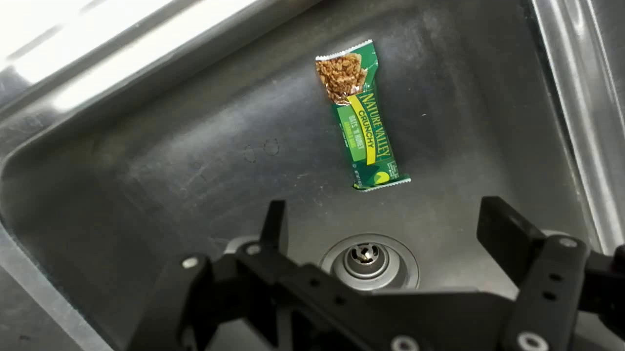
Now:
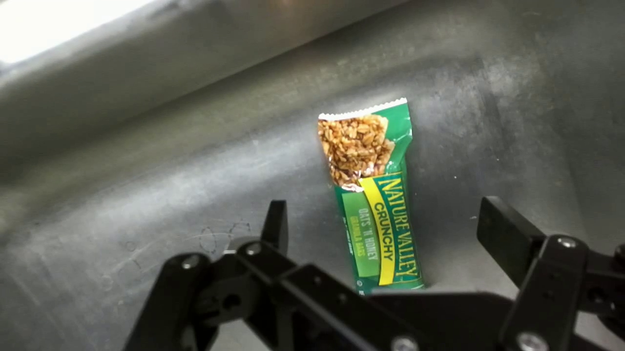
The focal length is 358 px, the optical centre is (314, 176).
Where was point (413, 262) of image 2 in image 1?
[386, 147]
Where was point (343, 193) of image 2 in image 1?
[337, 107]
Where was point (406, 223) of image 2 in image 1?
[379, 122]
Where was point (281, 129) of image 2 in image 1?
[291, 70]
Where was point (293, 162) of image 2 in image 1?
[301, 92]
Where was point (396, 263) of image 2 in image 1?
[376, 149]
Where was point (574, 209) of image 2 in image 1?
[486, 101]
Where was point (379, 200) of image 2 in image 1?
[361, 108]
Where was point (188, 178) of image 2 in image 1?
[231, 112]
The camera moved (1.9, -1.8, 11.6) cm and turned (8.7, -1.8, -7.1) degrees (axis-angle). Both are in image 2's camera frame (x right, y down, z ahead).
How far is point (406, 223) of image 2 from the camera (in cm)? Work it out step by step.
In image 1: (379, 122)
Lens distortion: small
Corrected for the turn = (379, 122) rotated by (-8.7, 1.8, 7.1) degrees = (393, 186)
Disparity in y = 186 - 223 = -37 px
Pixels from centre = 186 - 176 = 10 px
Depth = (focal length × move down - pixels from centre × move ahead) / disparity = (358 × (-1.8) - 10 × 11.6) / (-37) = (-644.4 - 116) / (-37) = -760.4 / (-37) = 20.6 cm
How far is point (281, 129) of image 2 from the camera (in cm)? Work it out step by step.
In image 1: (291, 70)
Lens distortion: small
Corrected for the turn = (291, 70) rotated by (-8.7, 1.8, 7.1) degrees = (312, 126)
Disparity in x = 312 - 281 = 31 px
Pixels from centre = 312 - 314 = -2 px
Depth = (focal length × move right - pixels from centre × move ahead) / disparity = (358 × 1.9 - (-2) × 11.6) / 31 = (680.2 - (-23.2)) / 31 = 703.4 / 31 = 22.7 cm
